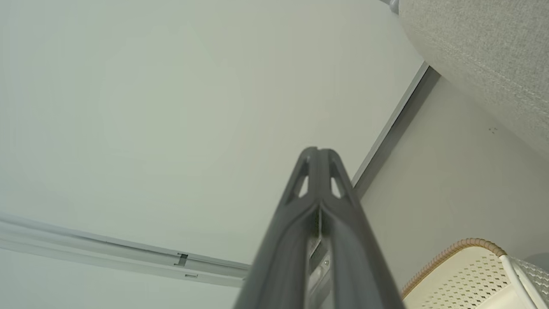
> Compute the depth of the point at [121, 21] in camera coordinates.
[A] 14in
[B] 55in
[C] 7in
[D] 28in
D
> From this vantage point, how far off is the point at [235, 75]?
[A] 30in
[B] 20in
A
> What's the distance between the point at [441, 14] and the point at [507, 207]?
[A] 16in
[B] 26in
A
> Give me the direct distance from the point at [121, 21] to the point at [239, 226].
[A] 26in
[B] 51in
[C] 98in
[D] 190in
A
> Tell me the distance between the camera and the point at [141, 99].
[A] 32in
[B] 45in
A
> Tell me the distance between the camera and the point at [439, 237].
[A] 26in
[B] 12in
A
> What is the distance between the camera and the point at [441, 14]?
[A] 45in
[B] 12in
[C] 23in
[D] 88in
B
